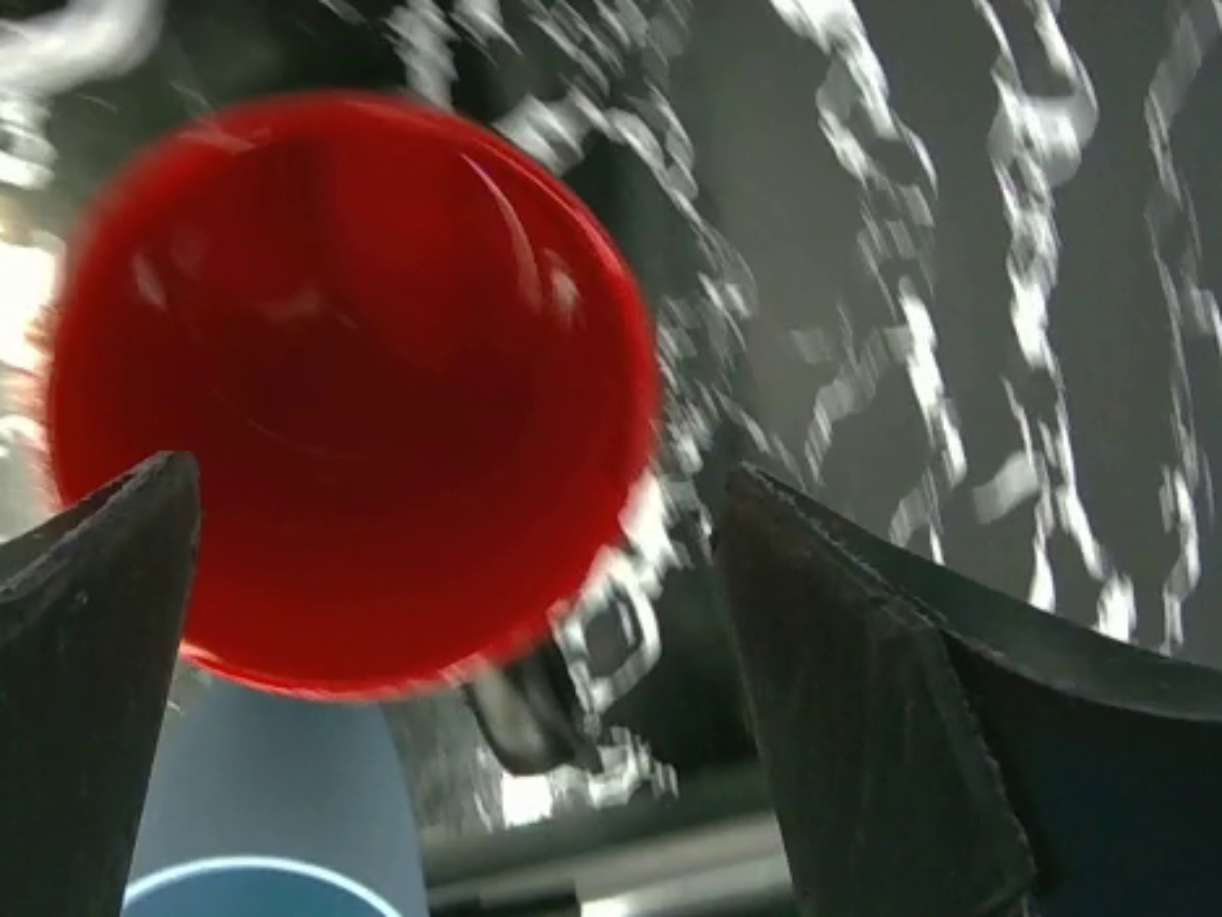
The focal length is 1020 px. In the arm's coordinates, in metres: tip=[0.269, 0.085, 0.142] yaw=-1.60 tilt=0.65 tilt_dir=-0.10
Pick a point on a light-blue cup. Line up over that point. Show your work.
Light-blue cup: pixel (280, 853)
Spot straight below the gripper: (429, 323)
Error right in the picture ≈ -0.033 m
Error up in the picture ≈ -0.088 m
Picture right, in the arm's axes = (cos(yaw), sin(yaw)) = (cos(-1.60), sin(-1.60)) = (-0.029, -1.000)
Picture up, in the arm's axes = (-sin(yaw), cos(yaw)) = (1.000, -0.029)
Move = error right × picture right + error up × picture up = -0.033 × (-0.029, -1.000) + (-0.088) × (1.000, -0.029) = (-0.087, 0.036) m
Goal = tip + move = (0.269, 0.085) + (-0.087, 0.036) = (0.182, 0.121) m
Length of the move = √((-0.087)² + 0.036²) = 0.094 m
Lined up before the move (within 0.02 m)? 0.094 ≥ 0.02, so no
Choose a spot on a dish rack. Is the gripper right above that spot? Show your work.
Dish rack: pixel (48, 53)
Spot straight below the gripper: (429, 323)
Error right in the picture ≈ -0.095 m
Error up in the picture ≈ 0.070 m
Picture right, in the arm's axes = (cos(yaw), sin(yaw)) = (cos(-1.60), sin(-1.60)) = (-0.029, -1.000)
Picture up, in the arm's axes = (-sin(yaw), cos(yaw)) = (1.000, -0.029)
Move = error right × picture right + error up × picture up = -0.095 × (-0.029, -1.000) + 0.070 × (1.000, -0.029) = (0.073, 0.093) m
Goal = tip + move = (0.269, 0.085) + (0.073, 0.093) = (0.342, 0.178) m
Length of the move = √(0.073² + 0.093²) = 0.118 m
Lined up (within 0.02 m)? 0.118 ≥ 0.02, so no
